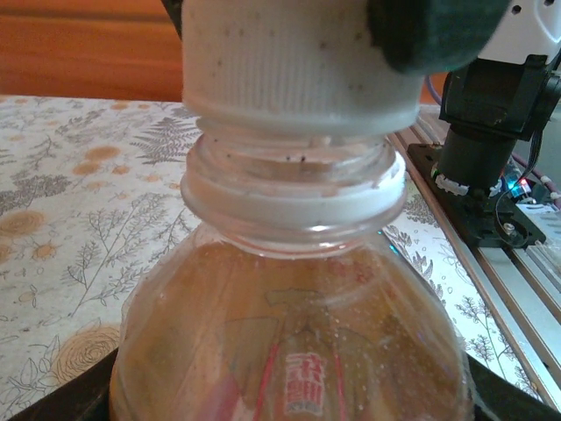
### What's farther from the viewpoint: pixel (37,65) or pixel (464,233)?
Pixel (37,65).

### Tell me the distance from the viewpoint to pixel (548,170).
42.9 cm.

### At what distance from the camera does pixel (518,62) appear?
26.5 cm.

### What's the distance between pixel (548,170) and pixel (57,99)?
74.6 cm.

### Tell me the distance from the viewpoint to pixel (150,224).
30.7 cm.

